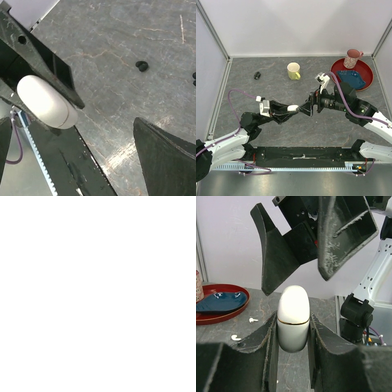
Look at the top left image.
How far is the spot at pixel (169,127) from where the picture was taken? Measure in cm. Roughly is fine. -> 41 cm
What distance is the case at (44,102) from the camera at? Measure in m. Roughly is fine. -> 0.16 m
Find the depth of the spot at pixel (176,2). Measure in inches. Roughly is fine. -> 19 in
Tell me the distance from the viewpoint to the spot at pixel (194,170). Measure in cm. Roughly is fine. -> 8 cm
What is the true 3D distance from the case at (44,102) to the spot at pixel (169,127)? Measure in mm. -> 312 mm
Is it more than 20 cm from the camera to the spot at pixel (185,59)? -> Yes
